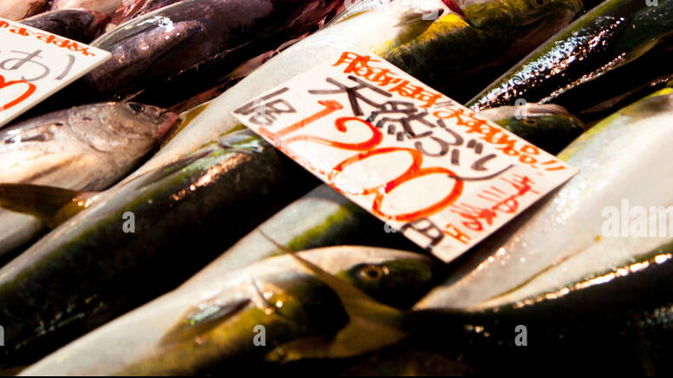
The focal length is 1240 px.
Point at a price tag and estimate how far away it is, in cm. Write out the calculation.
Pixel: (404, 151)
Opposite edges: (261, 96), (533, 201)
Size in the image = √((533 - 261)² + (201 - 96)²) = 292 px
Actual size ≈ 19.7 cm
Depth = focal length × actual size / size in the image = 1240 × 19.7 / 292 = 83.7 cm
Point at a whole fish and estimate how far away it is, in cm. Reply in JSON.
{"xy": [410, 43], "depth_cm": 94.6}
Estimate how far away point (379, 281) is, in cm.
78.0
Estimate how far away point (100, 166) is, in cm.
90.6
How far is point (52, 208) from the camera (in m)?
0.870
